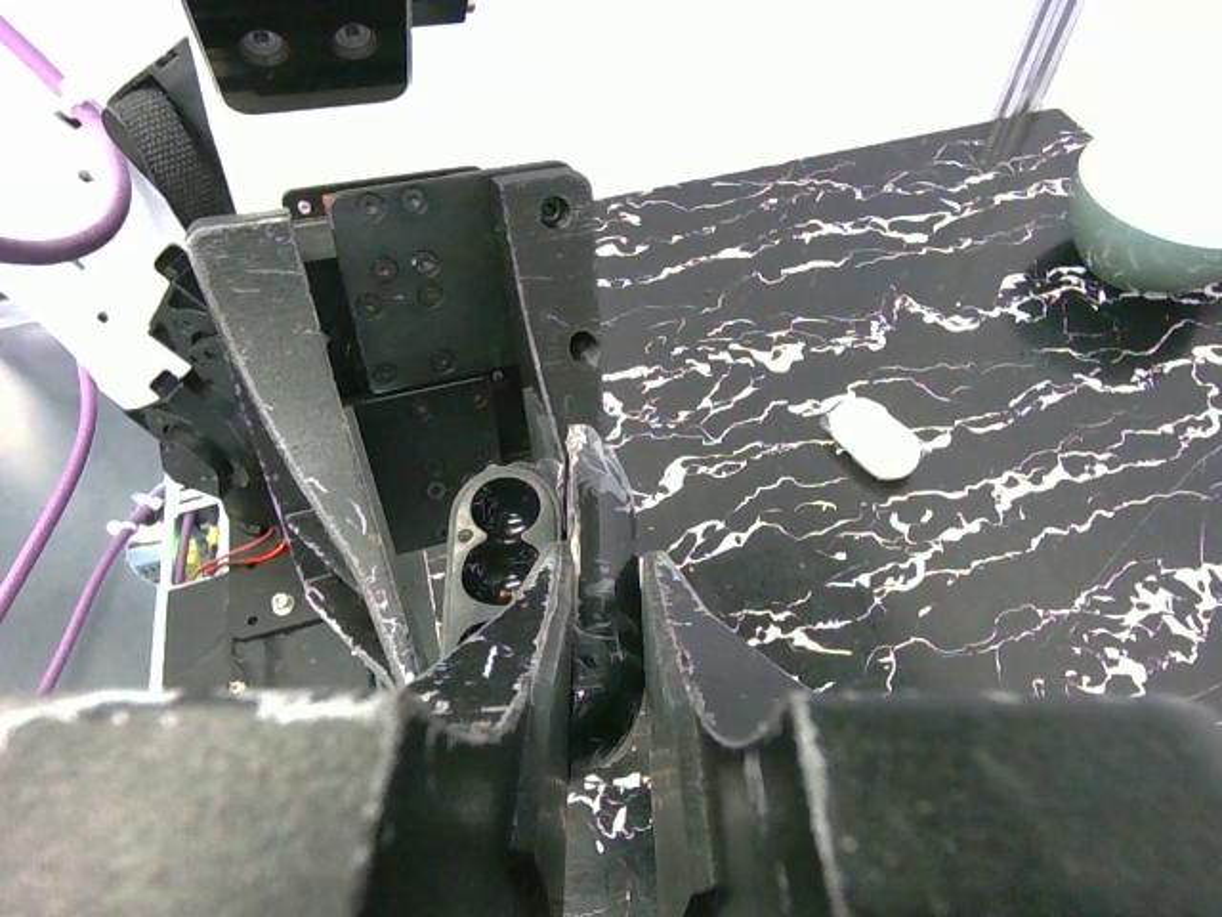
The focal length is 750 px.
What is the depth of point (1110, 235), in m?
0.570
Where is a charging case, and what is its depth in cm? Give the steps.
Pixel: (881, 436)
Edge pixels: (836, 406), (911, 471)
Apparent size = √((911 - 836)² + (471 - 406)²) = 99 px
Actual size ≈ 6.7 cm
Distance from the camera = focal length · actual size / apparent size = 750 · 6.7 / 99 = 50.8 cm
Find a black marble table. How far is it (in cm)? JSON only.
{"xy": [898, 249], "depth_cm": 64.7}
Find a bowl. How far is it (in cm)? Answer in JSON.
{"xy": [1158, 209], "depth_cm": 56.2}
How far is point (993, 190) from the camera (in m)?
0.691
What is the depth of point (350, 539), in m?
0.158
